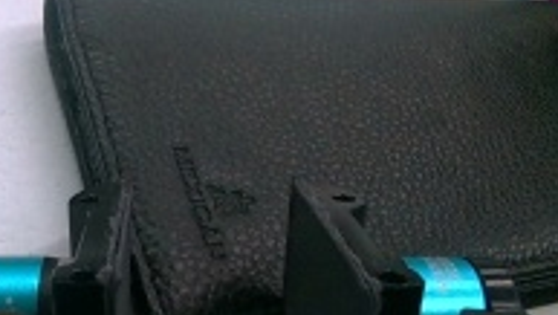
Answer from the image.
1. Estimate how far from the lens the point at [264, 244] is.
around 111mm
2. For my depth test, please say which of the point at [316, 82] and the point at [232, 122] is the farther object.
the point at [316, 82]
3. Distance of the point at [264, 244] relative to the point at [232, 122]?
around 33mm
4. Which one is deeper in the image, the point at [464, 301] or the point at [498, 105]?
the point at [498, 105]
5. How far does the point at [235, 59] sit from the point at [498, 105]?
around 73mm
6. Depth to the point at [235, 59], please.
around 153mm
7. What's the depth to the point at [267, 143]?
around 133mm
